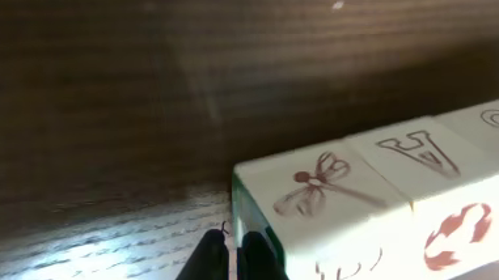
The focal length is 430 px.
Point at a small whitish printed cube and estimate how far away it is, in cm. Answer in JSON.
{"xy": [457, 185], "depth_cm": 9.3}
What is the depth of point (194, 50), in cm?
9.7
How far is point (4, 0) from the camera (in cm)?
7.8
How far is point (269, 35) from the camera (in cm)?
10.5
